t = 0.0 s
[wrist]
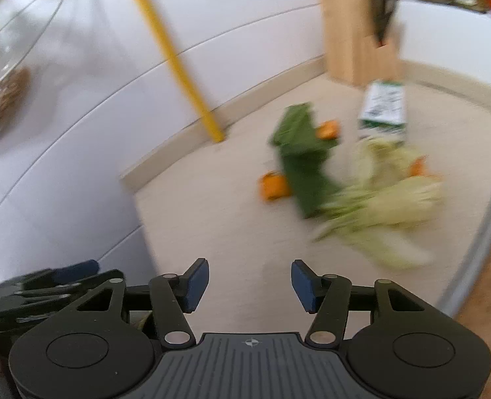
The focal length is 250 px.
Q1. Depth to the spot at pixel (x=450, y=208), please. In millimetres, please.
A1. 201

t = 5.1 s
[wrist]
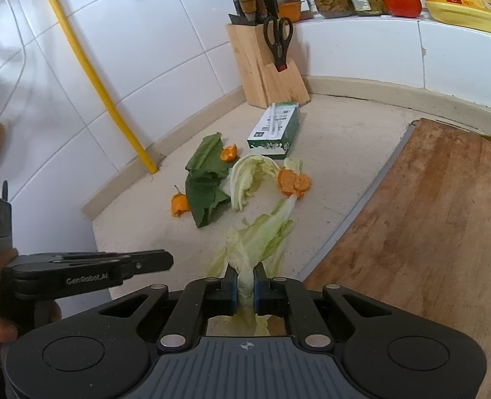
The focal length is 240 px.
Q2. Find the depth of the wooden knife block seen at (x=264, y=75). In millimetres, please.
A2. 450

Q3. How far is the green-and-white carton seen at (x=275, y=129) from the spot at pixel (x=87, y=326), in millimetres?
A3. 350

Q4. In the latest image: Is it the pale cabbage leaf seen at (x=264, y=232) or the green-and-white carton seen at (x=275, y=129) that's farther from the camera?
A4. green-and-white carton

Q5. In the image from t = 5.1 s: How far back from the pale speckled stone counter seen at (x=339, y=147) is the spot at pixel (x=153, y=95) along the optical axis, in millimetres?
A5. 151

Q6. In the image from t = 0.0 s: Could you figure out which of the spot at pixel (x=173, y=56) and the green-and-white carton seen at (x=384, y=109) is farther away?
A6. spot at pixel (x=173, y=56)

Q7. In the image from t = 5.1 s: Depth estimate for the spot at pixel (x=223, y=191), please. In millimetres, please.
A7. 367

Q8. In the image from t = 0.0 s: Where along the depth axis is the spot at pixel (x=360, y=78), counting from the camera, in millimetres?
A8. 376

